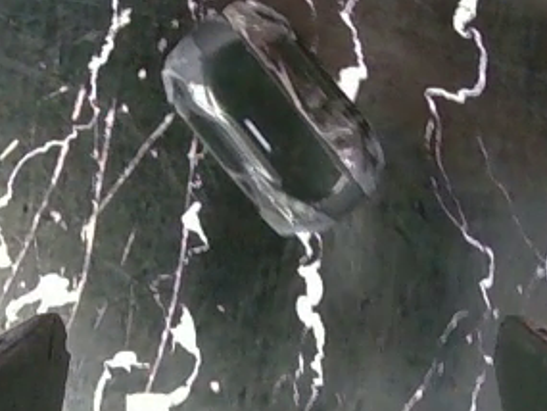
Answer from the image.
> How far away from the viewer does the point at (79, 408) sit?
8.9 inches
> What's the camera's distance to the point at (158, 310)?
8.9 inches
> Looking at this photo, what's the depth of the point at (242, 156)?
8.1 inches
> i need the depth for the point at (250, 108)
8.0 inches
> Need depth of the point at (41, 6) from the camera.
8.7 inches
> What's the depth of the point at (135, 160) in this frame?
8.8 inches
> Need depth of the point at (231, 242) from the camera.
9.0 inches
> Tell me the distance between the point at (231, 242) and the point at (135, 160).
1.5 inches
